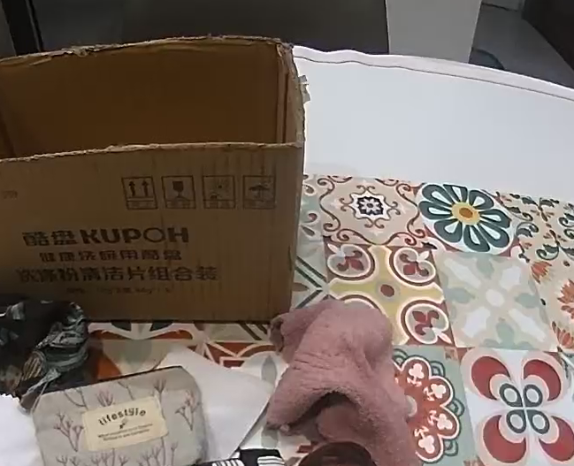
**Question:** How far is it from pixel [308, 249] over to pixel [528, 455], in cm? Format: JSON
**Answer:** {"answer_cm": 23.1}

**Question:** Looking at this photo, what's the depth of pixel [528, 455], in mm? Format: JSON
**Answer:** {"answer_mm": 324}

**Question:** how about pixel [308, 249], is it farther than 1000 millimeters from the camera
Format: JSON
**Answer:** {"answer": false}

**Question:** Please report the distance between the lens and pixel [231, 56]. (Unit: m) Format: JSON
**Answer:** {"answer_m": 0.393}

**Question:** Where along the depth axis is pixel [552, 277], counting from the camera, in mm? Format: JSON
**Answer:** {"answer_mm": 450}

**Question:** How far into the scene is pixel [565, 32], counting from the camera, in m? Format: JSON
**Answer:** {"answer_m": 2.924}

